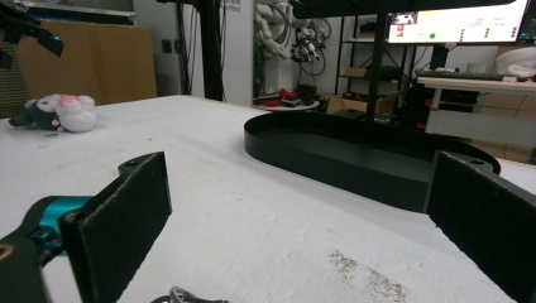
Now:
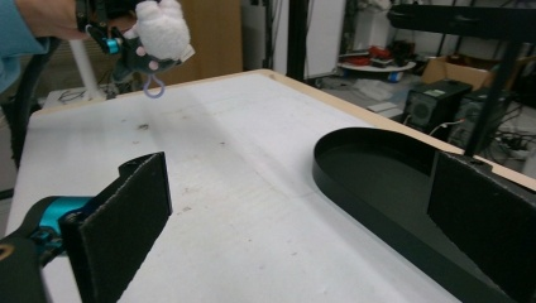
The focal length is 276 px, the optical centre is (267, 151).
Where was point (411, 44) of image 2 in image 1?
[313, 87]
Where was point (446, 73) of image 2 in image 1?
[344, 105]
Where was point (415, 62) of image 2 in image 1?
[319, 101]
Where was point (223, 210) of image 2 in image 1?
hidden
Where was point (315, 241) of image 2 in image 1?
[257, 189]
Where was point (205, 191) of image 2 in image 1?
hidden
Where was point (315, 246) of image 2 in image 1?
[258, 193]
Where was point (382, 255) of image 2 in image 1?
[319, 189]
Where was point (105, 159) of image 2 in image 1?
[0, 162]
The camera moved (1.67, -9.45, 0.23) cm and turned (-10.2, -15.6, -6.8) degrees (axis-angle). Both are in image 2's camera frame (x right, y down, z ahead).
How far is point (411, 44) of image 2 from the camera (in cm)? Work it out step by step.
In image 1: (313, 87)
Lens distortion: small
Without the rotation = (313, 87) rotated by (10.2, 15.6, 6.8) degrees = (414, 35)
Shift in y = 35 - 44 = -9 px, too small to triangulate
Depth by eye ~ 317.4 cm
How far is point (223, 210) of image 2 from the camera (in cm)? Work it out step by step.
In image 1: hidden, so can't triangulate
Depth by eye ~ 30.2 cm
